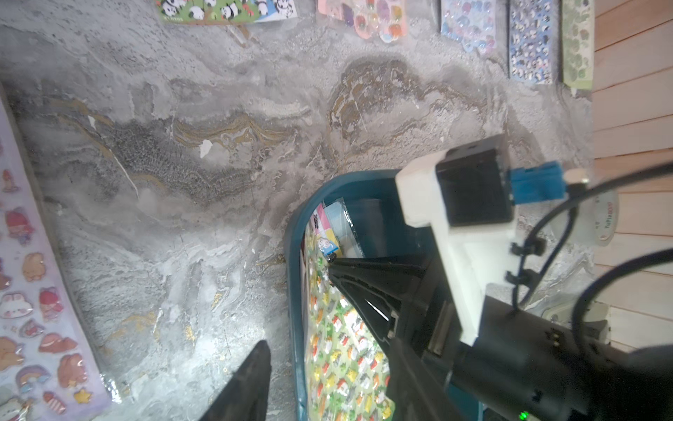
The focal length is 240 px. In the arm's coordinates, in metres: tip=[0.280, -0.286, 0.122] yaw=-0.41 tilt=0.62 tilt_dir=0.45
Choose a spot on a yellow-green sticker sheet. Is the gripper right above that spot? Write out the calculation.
Yellow-green sticker sheet: at (347, 360)
Where the gripper would land: (274, 279)
Offset right in the image ≈ 0.061 m
Offset up in the image ≈ -0.070 m
Image right, in the arm's axes = (cos(yaw), sin(yaw)) = (cos(-0.41), sin(-0.41)) = (0.917, -0.399)
Image up, in the arm's axes = (-sin(yaw), cos(yaw)) = (0.399, 0.917)
Move = offset right · image right + offset up · image up = 0.061 · (0.917, -0.399) + (-0.070) · (0.399, 0.917) = (0.028, -0.089) m
Target = tip + move = (0.280, -0.286) + (0.028, -0.089) = (0.308, -0.375) m
Length of the move = √(0.028² + (-0.089)²) = 0.093 m
Lined up (within 0.02 m)? 0.093 ≥ 0.02, so no
